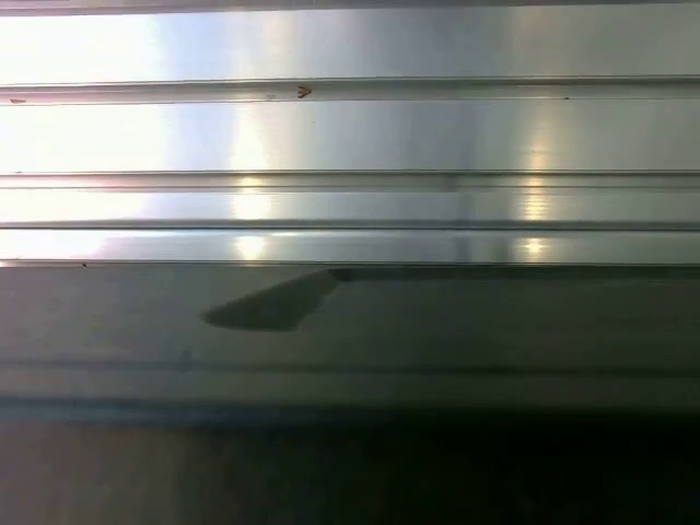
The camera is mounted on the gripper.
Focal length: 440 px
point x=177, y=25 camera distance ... 19 cm
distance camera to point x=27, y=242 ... 24 cm
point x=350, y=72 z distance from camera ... 19 cm
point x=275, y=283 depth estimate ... 24 cm
